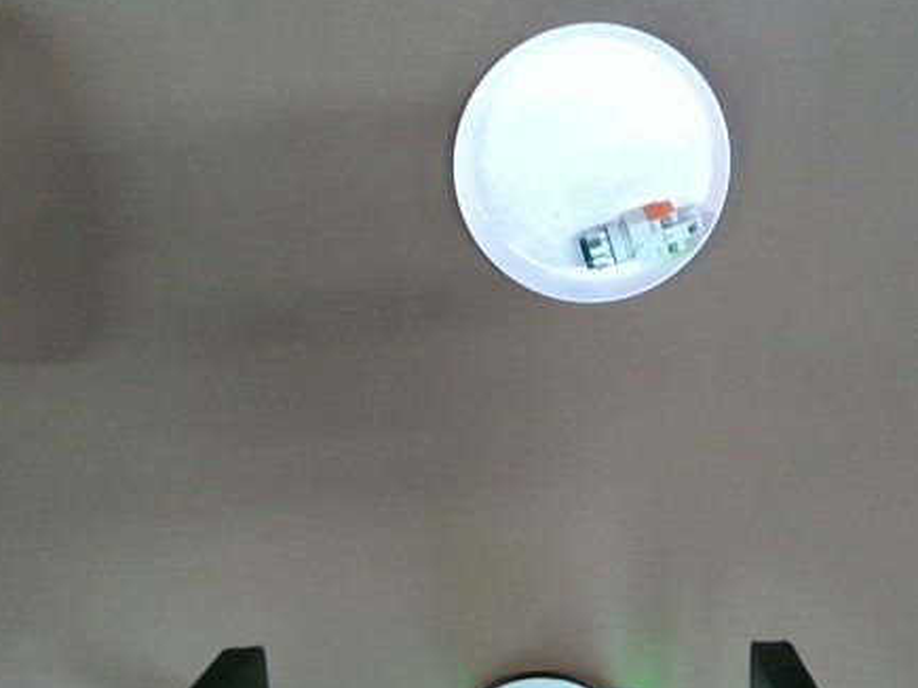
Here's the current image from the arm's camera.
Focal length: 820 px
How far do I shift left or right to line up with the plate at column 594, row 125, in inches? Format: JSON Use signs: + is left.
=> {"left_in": -1.4}
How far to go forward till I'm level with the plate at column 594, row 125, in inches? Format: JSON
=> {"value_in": 15.9}
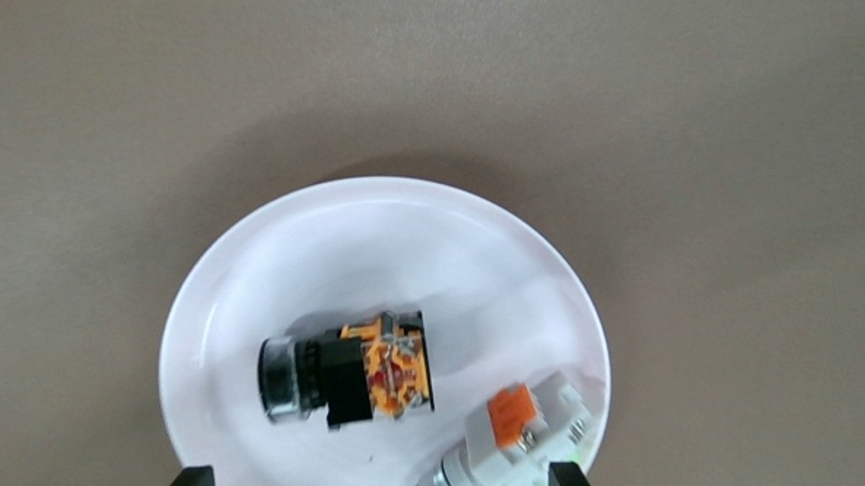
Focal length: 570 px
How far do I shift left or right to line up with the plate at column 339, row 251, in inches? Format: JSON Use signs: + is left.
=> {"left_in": 0.8}
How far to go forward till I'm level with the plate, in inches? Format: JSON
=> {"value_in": 2.9}
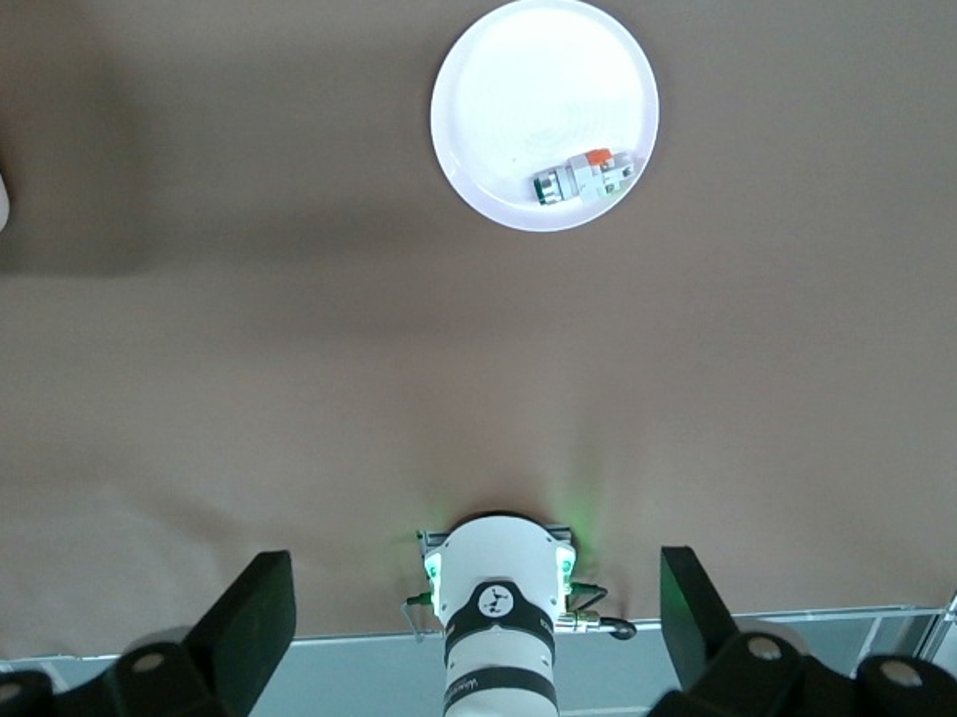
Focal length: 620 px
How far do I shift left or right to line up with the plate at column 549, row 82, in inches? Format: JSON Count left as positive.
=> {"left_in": -1.5}
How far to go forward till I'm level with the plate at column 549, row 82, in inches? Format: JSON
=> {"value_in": 14.3}
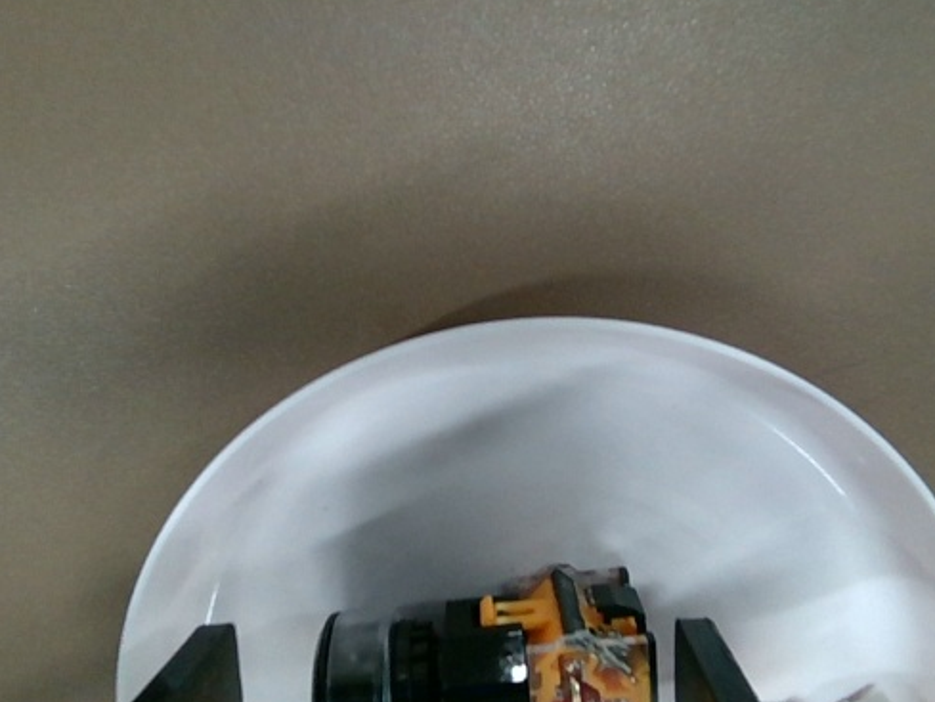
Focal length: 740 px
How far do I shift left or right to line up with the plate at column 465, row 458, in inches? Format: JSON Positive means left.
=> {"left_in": -0.1}
